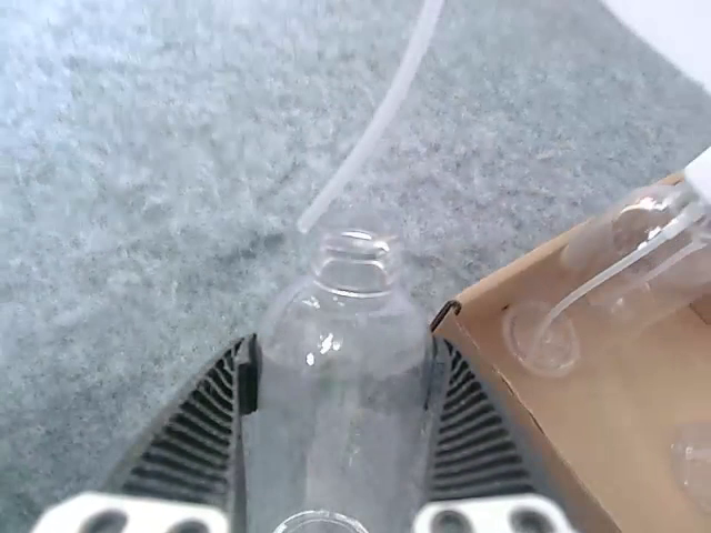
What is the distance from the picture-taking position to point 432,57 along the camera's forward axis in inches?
15.90

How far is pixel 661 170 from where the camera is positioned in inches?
15.87

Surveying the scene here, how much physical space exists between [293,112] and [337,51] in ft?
0.260

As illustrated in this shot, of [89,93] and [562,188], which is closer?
[89,93]

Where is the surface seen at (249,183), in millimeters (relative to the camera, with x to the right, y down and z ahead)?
(-68, -49, 293)

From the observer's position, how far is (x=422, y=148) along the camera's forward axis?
34.8 cm

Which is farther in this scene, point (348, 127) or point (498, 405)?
point (348, 127)

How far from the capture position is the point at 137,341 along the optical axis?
0.758 ft

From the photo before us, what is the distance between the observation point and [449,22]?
0.436m

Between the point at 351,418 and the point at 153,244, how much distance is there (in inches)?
6.63

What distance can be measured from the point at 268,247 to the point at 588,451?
202 millimetres

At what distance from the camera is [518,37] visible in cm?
45.1

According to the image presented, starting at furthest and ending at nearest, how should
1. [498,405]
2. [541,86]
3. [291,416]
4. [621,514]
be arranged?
[541,86], [621,514], [291,416], [498,405]

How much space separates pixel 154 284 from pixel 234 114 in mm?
129

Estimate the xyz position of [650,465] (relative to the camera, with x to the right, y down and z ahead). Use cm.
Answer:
(15.1, 10.5, 26.6)

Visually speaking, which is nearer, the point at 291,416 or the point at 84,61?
the point at 291,416

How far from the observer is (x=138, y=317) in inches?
9.32

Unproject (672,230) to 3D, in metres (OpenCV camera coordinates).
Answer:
(0.137, -0.017, 0.224)

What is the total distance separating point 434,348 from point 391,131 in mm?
243

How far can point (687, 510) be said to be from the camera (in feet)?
0.845

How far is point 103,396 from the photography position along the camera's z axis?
21.6 cm

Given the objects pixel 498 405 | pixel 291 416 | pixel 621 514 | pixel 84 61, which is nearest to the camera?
pixel 498 405

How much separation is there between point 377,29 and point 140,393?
0.326 m
